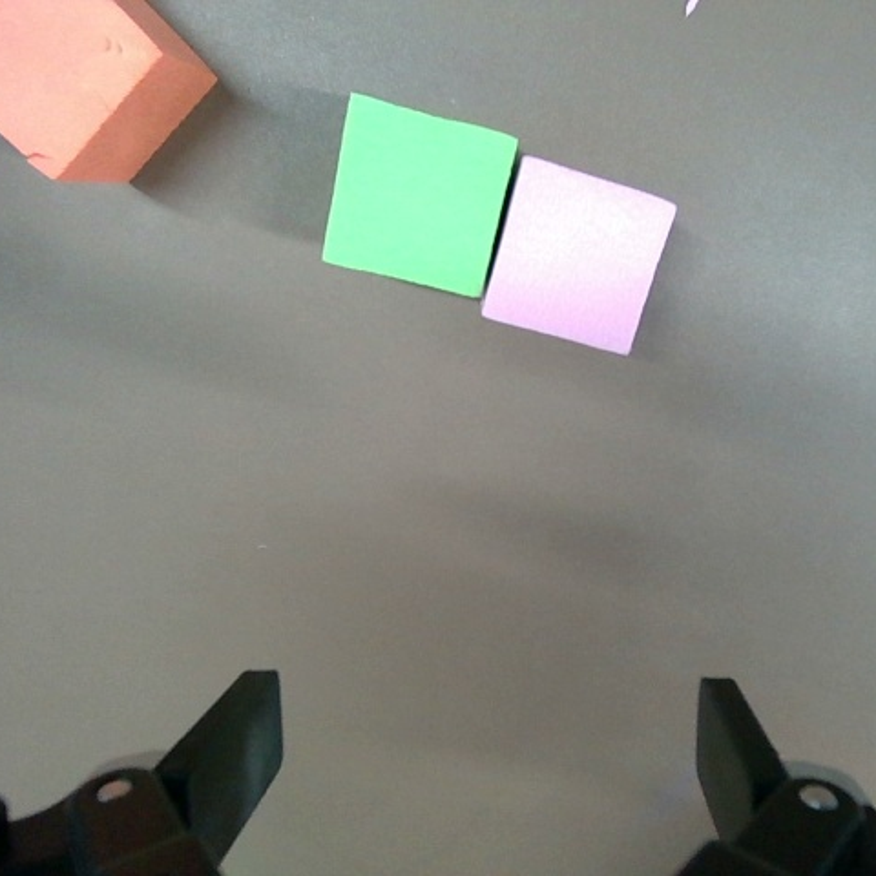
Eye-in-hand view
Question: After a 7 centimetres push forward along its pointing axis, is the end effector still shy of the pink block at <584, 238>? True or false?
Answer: true

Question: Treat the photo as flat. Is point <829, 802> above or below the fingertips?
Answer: below

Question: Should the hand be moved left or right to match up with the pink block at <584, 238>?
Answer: right

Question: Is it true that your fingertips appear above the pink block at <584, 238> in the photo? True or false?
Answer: false

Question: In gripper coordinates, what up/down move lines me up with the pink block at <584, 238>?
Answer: up: 13.0 centimetres

